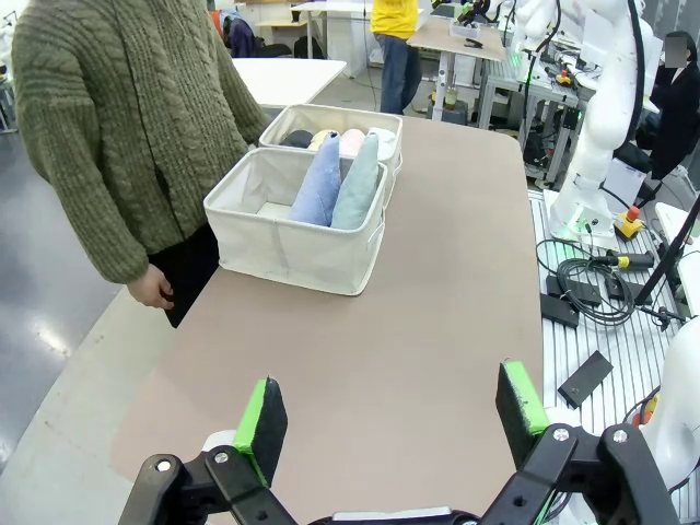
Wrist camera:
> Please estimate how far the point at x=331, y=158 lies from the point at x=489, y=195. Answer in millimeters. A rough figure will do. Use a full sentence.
The distance from the point at x=331, y=158 to the point at x=489, y=195 is 420 mm.
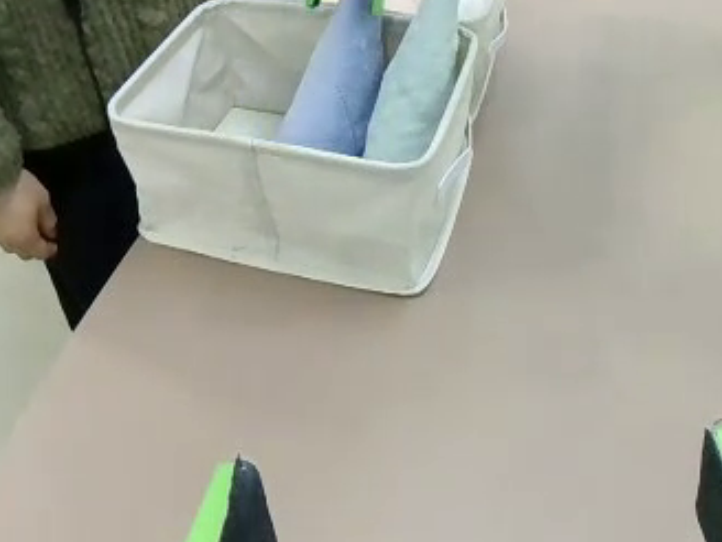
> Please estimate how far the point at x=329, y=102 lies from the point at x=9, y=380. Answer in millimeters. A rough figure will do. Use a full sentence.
The distance from the point at x=329, y=102 to the point at x=9, y=380 is 1337 mm.
